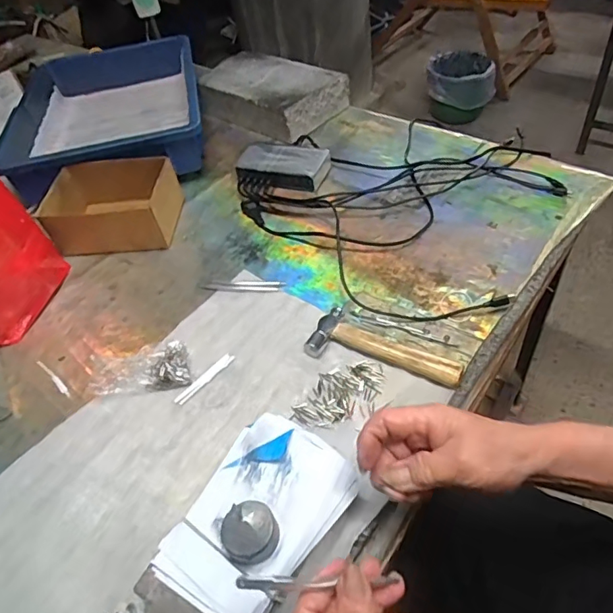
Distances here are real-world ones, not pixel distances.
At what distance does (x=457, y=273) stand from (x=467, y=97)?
4.185 feet

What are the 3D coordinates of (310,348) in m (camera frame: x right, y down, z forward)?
(0.005, 0.043, 0.512)

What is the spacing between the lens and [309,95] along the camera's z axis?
77.7cm

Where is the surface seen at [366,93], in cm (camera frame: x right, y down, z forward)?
(22.5, -79.3, 182.2)

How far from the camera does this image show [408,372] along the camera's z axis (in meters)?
0.490

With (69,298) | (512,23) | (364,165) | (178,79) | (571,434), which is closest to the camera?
(571,434)

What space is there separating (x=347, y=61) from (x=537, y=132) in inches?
27.65

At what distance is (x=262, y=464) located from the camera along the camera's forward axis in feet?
1.325

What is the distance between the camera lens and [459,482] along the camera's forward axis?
0.316 meters

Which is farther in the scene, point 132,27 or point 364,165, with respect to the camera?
point 132,27

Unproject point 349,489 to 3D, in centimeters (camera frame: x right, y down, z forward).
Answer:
(3.4, 14.2, 38.8)

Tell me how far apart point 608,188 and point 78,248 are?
0.690 meters

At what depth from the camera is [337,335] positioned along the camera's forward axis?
52.1 cm

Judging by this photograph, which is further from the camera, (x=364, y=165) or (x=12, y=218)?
(x=364, y=165)

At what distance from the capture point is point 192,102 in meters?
0.723

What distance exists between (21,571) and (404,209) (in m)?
0.546

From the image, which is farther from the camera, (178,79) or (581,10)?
(581,10)

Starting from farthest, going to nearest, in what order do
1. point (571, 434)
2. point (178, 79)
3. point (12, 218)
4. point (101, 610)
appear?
point (178, 79) → point (12, 218) → point (101, 610) → point (571, 434)

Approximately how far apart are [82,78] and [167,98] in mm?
181

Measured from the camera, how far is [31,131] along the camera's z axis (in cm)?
78.2

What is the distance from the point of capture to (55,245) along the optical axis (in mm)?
642

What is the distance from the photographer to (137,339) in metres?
0.555

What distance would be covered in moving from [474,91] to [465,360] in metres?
1.377
